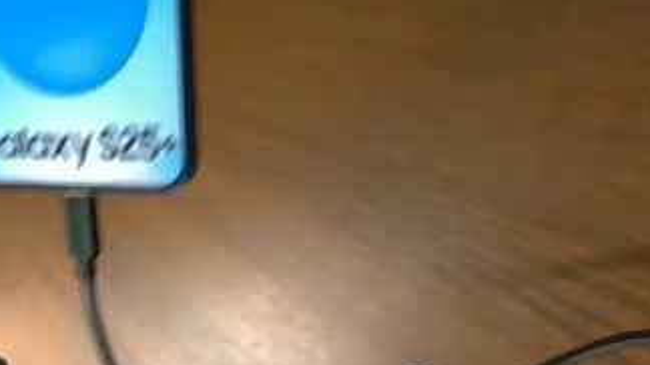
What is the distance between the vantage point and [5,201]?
0.729m

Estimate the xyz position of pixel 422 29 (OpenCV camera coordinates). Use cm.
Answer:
(4.9, -8.1, 35.4)

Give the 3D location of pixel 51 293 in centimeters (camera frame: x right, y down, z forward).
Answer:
(-27.6, 11.4, 62.7)

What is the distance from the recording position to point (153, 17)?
17.0 cm

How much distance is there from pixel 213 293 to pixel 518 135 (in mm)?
236

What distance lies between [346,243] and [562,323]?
0.396ft

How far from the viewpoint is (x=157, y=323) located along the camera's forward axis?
495 mm

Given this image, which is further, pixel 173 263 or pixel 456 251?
pixel 173 263

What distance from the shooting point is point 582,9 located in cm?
30.0

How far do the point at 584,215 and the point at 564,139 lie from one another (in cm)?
3.3

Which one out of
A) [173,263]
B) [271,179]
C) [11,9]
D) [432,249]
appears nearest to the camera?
[11,9]

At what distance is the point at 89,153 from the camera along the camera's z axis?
0.582 ft

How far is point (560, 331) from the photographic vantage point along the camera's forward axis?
0.975ft

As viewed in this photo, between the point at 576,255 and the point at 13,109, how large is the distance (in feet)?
0.760

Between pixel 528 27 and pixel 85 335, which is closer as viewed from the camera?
pixel 528 27

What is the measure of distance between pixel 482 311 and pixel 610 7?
0.143m

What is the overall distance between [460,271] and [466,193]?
3.7 cm

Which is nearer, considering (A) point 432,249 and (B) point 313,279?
(A) point 432,249

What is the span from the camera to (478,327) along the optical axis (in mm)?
322

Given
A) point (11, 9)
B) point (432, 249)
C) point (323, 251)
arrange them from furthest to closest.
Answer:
point (323, 251), point (432, 249), point (11, 9)

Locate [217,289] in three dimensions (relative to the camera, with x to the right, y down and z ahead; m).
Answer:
(-0.075, 0.074, 0.449)

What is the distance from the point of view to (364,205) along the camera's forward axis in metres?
0.370

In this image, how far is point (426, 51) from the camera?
35.1 centimetres
